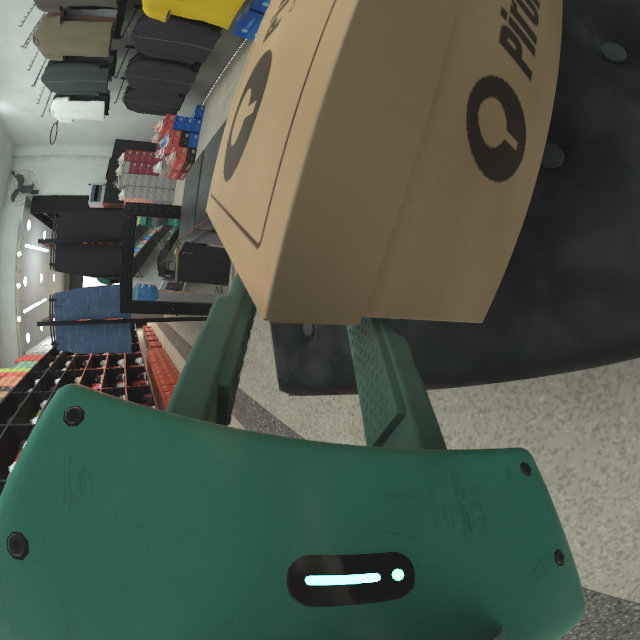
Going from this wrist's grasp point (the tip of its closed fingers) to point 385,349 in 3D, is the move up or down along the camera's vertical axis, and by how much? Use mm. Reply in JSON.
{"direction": "down", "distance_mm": 27}

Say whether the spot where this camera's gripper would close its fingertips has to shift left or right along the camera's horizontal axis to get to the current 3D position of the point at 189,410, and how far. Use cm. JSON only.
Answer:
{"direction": "left", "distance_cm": 2.3}

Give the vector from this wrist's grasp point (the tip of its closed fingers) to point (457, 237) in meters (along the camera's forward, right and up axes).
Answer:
(-0.043, 0.058, 0.015)

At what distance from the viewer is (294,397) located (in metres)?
1.239

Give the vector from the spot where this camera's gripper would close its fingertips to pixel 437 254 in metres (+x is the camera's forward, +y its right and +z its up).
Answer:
(-0.044, 0.049, 0.008)

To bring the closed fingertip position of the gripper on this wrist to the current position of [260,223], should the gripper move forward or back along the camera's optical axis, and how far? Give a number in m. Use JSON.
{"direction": "back", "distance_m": 0.056}

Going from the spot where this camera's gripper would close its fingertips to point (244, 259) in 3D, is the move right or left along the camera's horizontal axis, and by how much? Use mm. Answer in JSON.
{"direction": "left", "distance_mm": 22}

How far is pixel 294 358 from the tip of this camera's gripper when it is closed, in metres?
0.272

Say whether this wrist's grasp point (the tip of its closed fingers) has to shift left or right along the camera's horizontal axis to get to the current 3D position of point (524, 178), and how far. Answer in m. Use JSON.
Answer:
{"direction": "right", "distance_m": 0.101}

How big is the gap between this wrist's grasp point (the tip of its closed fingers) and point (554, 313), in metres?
0.159

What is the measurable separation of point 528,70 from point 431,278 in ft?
0.370

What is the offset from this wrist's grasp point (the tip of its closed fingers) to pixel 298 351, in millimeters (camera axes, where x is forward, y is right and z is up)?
(259, -24, -60)

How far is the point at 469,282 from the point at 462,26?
0.106 meters

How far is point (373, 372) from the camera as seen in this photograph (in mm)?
100

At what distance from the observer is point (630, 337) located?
0.357ft

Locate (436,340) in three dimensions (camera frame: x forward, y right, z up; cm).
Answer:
(23.0, 9.5, -1.7)

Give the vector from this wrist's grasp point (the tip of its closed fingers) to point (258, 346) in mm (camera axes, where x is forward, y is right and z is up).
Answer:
(1359, -312, -153)

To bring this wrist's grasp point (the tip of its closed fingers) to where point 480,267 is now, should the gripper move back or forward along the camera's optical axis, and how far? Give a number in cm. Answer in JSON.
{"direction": "back", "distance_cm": 2.8}

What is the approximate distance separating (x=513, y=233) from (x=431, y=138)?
74 millimetres

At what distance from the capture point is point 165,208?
1239mm
